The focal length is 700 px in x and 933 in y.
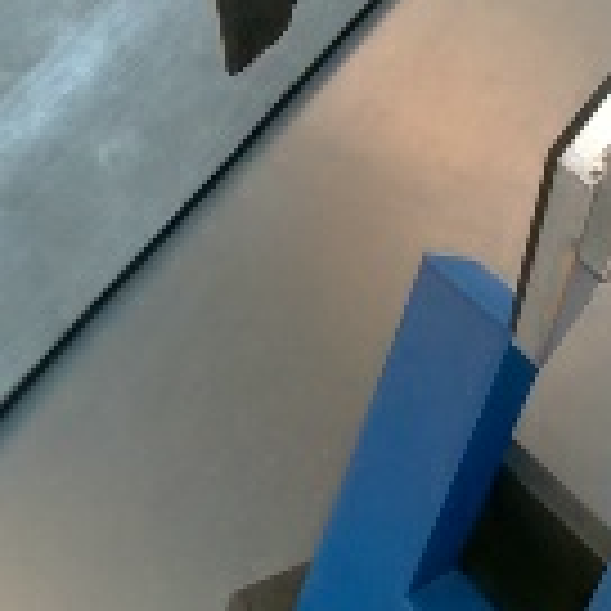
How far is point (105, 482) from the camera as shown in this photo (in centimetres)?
29.7

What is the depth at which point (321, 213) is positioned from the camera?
0.330m

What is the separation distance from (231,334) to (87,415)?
6.9cm

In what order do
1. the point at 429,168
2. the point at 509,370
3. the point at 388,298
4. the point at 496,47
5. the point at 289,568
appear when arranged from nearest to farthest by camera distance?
the point at 509,370 → the point at 289,568 → the point at 388,298 → the point at 429,168 → the point at 496,47

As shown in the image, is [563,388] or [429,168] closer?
[563,388]

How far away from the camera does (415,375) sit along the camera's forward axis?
189mm

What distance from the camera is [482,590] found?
21.3 centimetres

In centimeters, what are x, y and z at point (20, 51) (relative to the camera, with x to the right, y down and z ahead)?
(-13.0, -8.7, 32.7)

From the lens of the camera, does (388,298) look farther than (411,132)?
No

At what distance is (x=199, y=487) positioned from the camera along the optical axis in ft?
0.933

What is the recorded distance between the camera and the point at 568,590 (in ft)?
0.682

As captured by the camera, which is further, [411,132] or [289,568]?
[411,132]

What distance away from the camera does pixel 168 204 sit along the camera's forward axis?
342 mm

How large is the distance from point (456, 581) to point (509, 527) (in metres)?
0.025

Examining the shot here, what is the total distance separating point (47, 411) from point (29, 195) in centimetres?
7.4

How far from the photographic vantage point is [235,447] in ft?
0.946

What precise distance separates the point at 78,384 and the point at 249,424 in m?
0.086

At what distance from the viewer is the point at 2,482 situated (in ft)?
1.022

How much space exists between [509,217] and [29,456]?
0.224 m

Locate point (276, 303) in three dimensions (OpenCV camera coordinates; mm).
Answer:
(-13, -1, 314)

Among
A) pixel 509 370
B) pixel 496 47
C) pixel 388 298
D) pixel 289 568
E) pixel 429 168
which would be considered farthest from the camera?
pixel 496 47

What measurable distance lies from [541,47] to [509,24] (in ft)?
0.068

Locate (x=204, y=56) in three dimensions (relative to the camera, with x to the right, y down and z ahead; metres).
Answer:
(-0.050, -0.093, 0.350)
